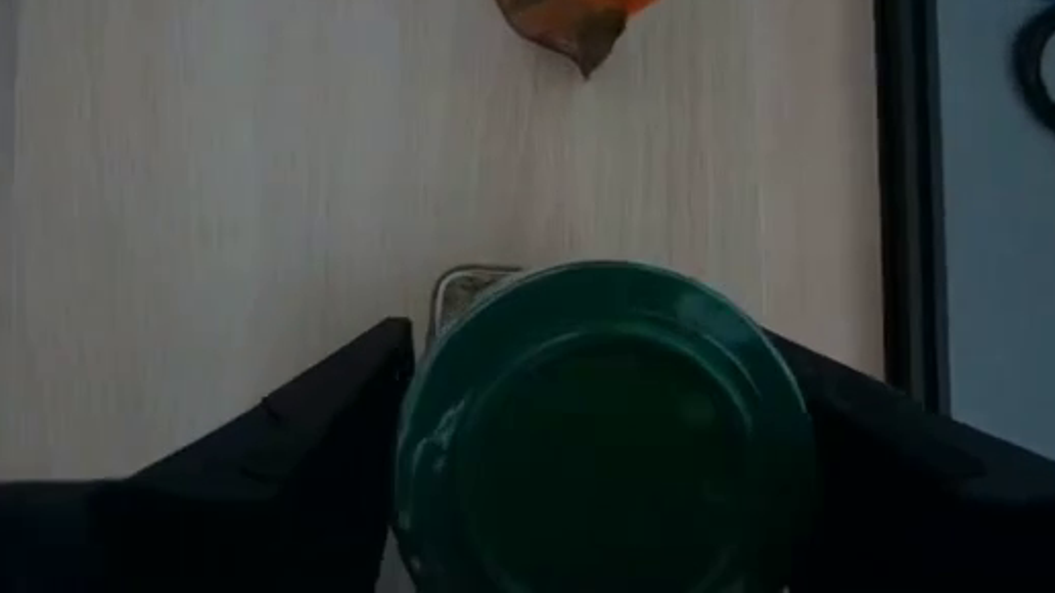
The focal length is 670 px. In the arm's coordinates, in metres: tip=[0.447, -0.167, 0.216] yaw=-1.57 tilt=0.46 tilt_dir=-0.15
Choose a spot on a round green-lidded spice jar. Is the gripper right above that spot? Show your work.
Round green-lidded spice jar: pixel (604, 430)
Where the gripper would land: (567, 341)
Gap right in the image ≈ -0.002 m
Gap up in the image ≈ -0.007 m
Image right, in the arm's axes = (cos(yaw), sin(yaw)) = (cos(-1.57), sin(-1.57)) = (0.001, -1.000)
Image up, in the arm's axes = (-sin(yaw), cos(yaw)) = (1.000, 0.001)
Move = gap right × image right + gap up × image up = -0.002 × (0.001, -1.000) + (-0.007) × (1.000, 0.001) = (-0.007, 0.002) m
New position = tip + move = (0.447, -0.167) + (-0.007, 0.002) = (0.440, -0.165) m
Distance to move = √((-0.007)² + 0.002²) = 0.007 m
Lined up (within 0.02 m)? 0.007 < 0.02, so yes
